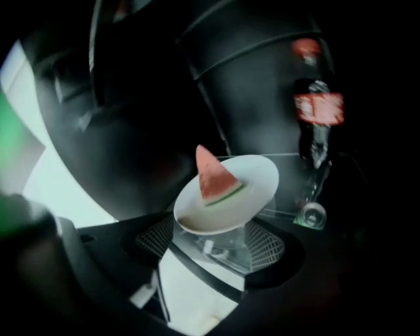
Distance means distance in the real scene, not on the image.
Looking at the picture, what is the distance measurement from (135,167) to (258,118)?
0.770 ft

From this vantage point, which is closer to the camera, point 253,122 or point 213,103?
point 253,122

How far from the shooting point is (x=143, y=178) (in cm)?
13.9

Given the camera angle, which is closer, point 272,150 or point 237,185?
point 237,185

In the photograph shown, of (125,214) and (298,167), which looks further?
(298,167)

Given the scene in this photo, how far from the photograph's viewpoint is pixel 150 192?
148 mm

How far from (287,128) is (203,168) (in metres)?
0.162

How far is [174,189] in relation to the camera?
0.597 ft

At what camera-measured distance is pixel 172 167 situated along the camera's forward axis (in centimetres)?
17.6

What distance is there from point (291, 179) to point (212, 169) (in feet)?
0.550

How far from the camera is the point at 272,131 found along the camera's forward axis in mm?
165

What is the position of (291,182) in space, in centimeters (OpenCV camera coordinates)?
(16.4, 3.3, 16.5)

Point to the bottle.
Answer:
[317,111]

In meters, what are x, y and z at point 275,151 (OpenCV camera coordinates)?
(0.133, -0.031, 0.175)

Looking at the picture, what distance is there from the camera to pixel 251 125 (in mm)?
192

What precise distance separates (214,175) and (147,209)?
131mm

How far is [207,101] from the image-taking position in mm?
227

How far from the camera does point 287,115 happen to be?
5.17 inches
